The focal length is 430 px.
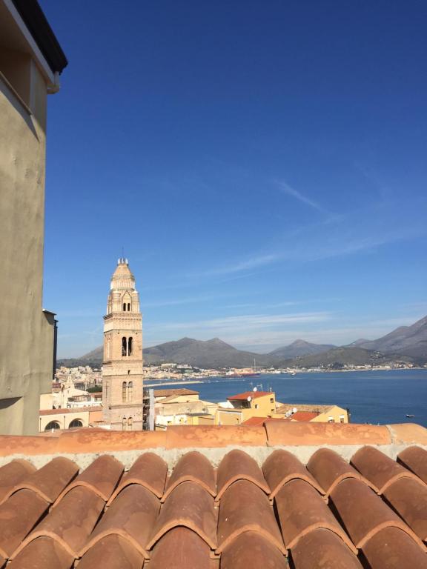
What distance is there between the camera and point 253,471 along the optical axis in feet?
8.54

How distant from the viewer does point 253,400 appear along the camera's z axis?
43062 millimetres

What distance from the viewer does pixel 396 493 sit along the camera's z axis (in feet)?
7.57

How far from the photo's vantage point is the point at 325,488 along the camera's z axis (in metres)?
2.45

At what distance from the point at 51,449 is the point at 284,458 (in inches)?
61.3

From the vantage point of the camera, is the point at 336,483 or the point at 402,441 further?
the point at 402,441

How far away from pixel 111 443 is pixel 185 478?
0.78 m

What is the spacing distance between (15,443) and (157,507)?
1.27 m

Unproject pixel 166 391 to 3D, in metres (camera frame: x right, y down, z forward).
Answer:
(-7.34, 16.70, 67.25)

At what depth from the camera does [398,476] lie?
244 cm

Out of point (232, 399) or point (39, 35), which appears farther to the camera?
point (232, 399)

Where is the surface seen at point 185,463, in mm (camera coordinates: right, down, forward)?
(-176, 1137, 2738)

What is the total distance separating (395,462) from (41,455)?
2283 millimetres

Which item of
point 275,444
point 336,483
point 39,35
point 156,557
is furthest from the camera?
point 39,35

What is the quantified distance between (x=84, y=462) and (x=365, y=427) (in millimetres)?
1984

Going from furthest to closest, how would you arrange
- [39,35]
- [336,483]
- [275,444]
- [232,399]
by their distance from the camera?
[232,399] > [39,35] > [275,444] > [336,483]

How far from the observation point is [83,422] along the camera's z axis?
47719 mm

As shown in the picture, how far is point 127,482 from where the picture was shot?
241 cm

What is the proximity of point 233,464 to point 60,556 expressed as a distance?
1175 millimetres

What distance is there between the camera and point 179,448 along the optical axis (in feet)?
9.80

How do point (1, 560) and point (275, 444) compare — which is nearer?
point (1, 560)

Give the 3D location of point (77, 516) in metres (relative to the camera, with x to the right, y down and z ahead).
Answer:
(-0.64, 1.10, 2.04)

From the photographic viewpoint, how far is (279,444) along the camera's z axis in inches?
119
